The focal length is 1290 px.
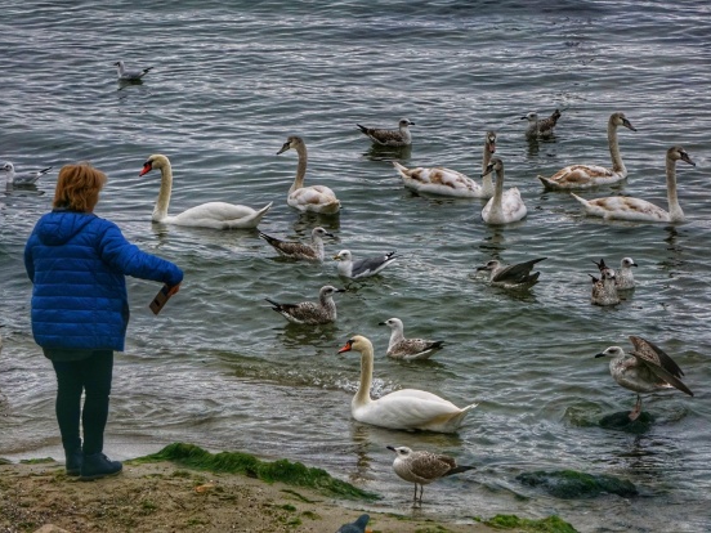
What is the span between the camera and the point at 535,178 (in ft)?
68.6

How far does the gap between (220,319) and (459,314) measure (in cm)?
275

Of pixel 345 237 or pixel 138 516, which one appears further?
pixel 345 237

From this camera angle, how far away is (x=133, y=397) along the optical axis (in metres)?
12.0

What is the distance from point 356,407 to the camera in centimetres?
1171

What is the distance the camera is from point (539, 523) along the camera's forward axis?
842 cm

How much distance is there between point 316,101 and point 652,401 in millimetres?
14722

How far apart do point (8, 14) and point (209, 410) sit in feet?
80.4

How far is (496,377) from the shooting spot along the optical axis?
1294 cm

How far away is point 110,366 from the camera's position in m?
8.20

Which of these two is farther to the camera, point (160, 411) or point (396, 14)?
point (396, 14)

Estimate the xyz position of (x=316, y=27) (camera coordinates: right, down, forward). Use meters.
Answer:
(-0.96, -5.81, 31.32)

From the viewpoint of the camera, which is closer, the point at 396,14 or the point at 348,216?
the point at 348,216

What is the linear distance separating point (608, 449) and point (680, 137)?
12.4 m

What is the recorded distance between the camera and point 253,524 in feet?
24.7

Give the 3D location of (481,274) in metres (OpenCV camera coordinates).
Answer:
(1.58, 0.11, 16.19)

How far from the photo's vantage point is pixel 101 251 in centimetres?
799

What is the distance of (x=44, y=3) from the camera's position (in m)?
34.6

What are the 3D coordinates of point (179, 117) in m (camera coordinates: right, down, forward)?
(-3.41, -2.88, 24.96)

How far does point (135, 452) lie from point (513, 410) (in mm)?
3742

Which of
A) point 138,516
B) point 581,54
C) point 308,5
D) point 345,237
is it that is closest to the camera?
point 138,516

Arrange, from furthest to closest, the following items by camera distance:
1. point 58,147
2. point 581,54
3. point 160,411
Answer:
point 581,54 > point 58,147 > point 160,411

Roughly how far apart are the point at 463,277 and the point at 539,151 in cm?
661
